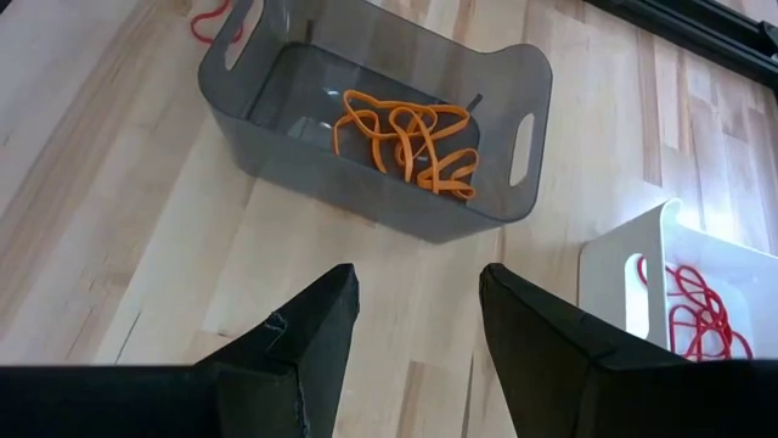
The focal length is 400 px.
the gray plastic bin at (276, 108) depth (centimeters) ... 28.8
